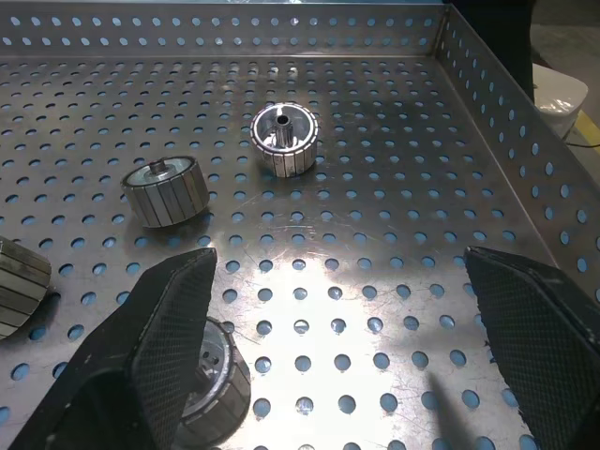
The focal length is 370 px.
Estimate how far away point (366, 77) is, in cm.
29.0
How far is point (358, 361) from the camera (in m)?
0.146
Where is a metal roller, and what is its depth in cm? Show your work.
Location: (165, 191)
Edges: (131, 206), (202, 177)
Size in the image = √((202 - 131)² + (206 - 177)²) = 77 px
Actual size ≈ 3.6 cm
Distance from the camera = focal length · actual size / size in the image = 370 · 3.6 / 77 = 17.3 cm
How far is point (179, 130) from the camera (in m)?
0.243
